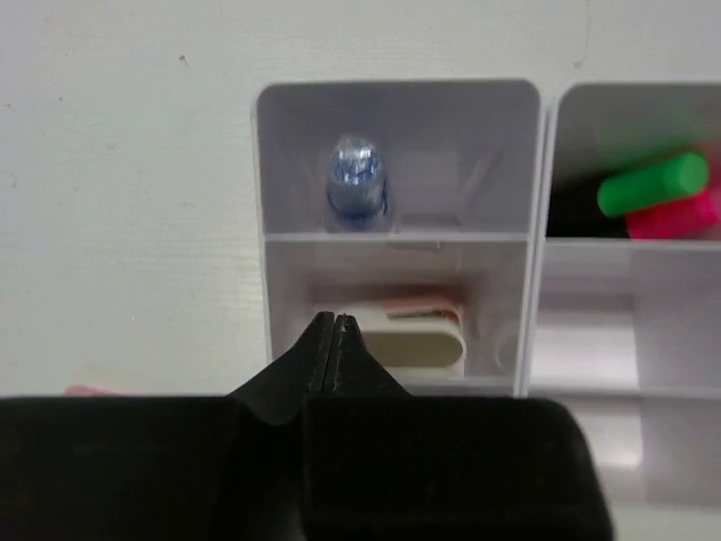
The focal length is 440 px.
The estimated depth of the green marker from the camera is 16 centimetres.
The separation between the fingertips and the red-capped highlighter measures 16 centimetres.
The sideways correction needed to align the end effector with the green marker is 13 centimetres right.
